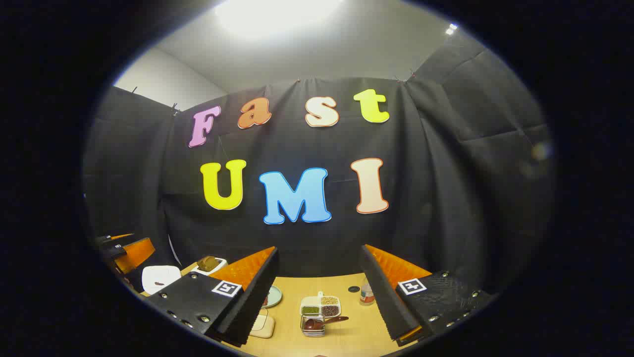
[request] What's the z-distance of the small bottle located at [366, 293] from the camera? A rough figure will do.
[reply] The small bottle located at [366, 293] sits about 0.40 m away.
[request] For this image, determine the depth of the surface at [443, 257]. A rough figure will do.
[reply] Around 0.48 m.
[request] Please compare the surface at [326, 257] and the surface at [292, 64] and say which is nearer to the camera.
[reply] The surface at [326, 257], by the look of it.
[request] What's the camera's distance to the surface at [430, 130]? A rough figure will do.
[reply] Close to 0.65 m.
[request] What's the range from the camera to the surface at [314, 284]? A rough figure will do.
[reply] That's 0.60 m.
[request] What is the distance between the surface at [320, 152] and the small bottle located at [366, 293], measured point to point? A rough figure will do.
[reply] Roughly 0.71 m.
